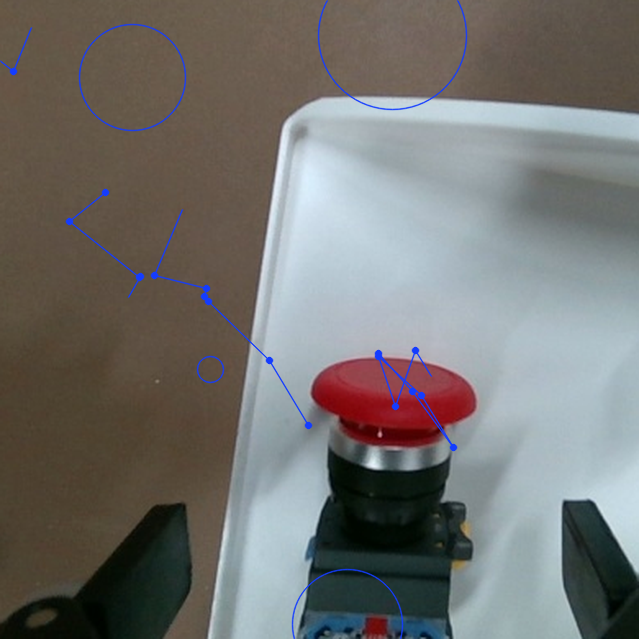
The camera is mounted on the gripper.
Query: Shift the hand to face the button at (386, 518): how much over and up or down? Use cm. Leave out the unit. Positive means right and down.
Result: [0.3, 0.5]
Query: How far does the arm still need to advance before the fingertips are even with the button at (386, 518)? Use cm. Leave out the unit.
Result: 0.7
